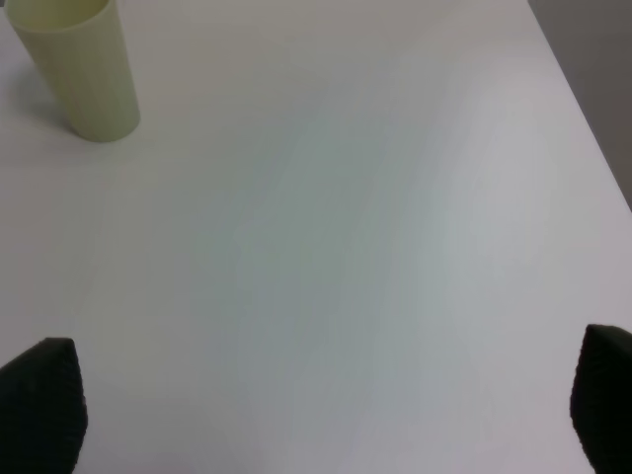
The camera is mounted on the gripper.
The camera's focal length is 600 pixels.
need the TCP aimed at the pale green cup at pixel (80,69), camera frame up or down?
=> Up.
Sideways distance, fingertips to the pale green cup at pixel (80,69)?
=> 134mm to the left.
